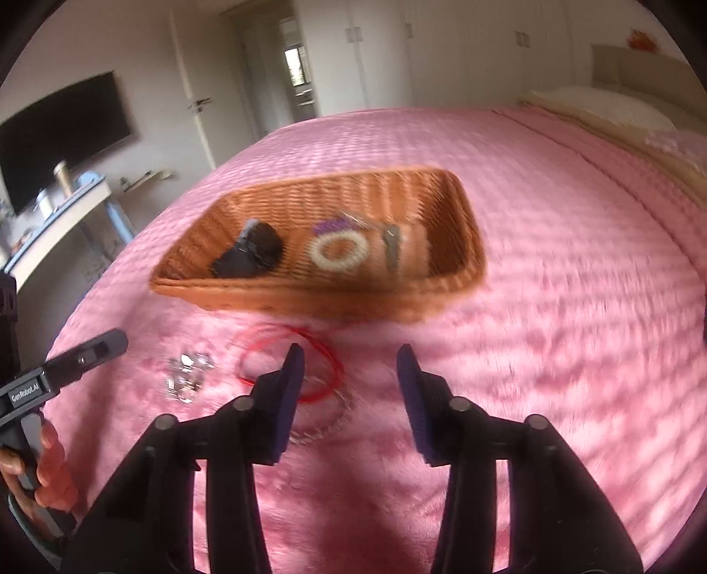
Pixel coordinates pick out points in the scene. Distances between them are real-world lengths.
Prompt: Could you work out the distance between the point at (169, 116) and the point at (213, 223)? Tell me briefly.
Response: Best guess: 80.5 in.

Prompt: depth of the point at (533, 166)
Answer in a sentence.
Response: Its depth is about 16.3 in.

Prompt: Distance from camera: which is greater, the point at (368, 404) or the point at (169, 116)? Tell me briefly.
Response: the point at (169, 116)

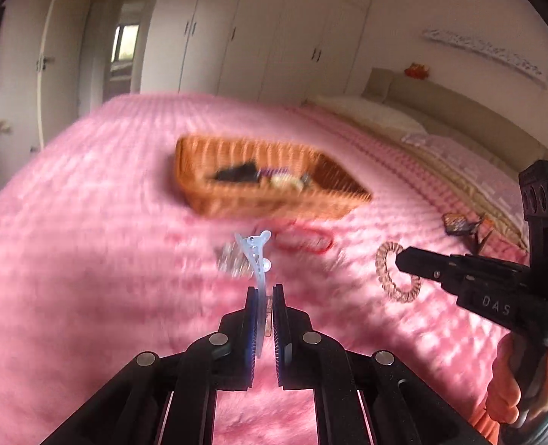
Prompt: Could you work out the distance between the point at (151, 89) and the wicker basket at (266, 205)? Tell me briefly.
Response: Best guess: 80.0 in.

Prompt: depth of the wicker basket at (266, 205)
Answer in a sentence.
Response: Its depth is about 11.8 in.

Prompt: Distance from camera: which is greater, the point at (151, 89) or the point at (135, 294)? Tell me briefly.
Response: the point at (151, 89)

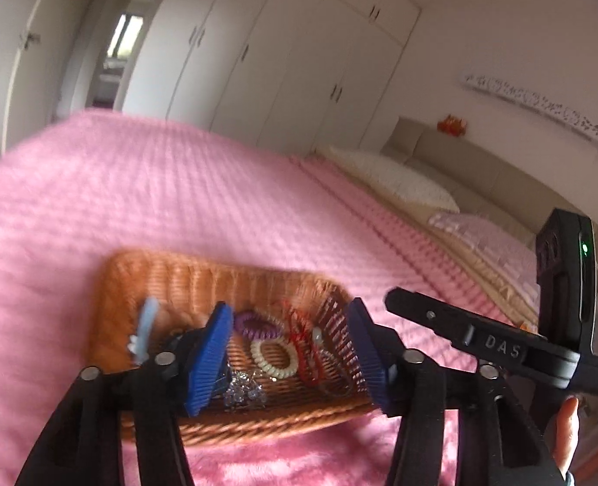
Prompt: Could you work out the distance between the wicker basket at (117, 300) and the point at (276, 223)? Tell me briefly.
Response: Best guess: 16.5 in.

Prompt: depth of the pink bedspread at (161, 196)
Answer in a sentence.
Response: Its depth is about 18.6 in.

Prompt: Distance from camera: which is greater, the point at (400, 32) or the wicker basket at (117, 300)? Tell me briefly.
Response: the point at (400, 32)

